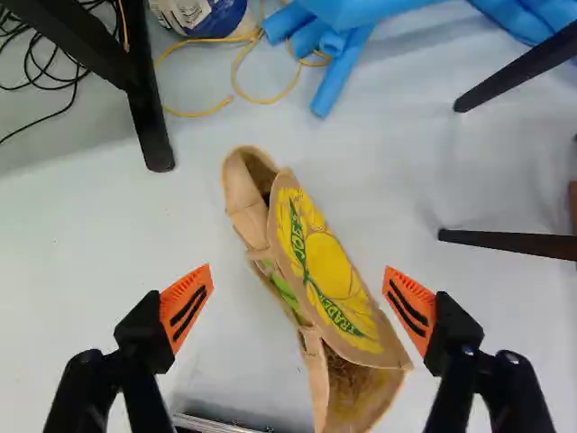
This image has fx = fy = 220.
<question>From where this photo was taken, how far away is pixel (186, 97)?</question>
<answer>About 60.0 centimetres.</answer>
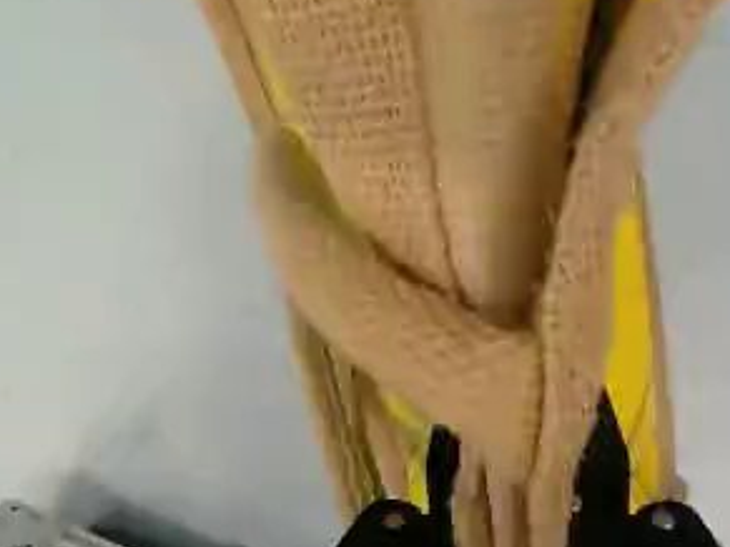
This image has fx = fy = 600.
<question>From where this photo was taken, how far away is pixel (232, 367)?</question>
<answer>About 64.7 centimetres.</answer>
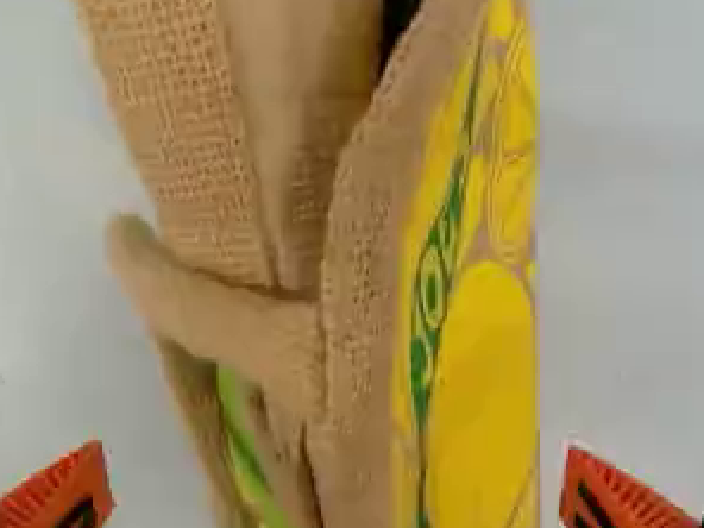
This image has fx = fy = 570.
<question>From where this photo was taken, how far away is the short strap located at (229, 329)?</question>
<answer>About 9.6 centimetres.</answer>
